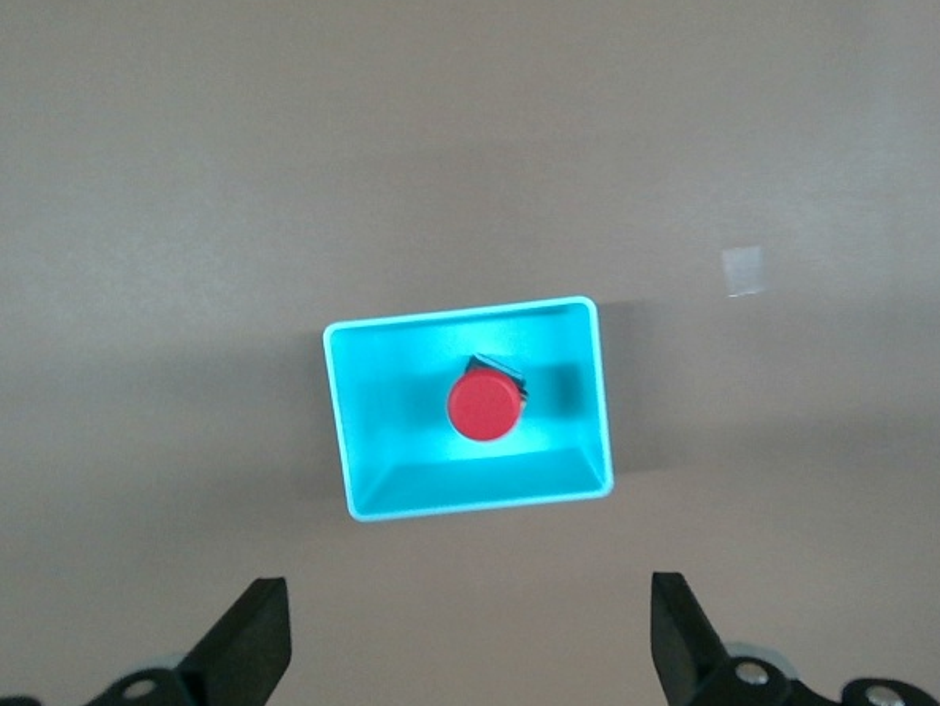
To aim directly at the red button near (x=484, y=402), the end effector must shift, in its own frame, up.
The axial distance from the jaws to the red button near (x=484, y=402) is 0.166 metres.
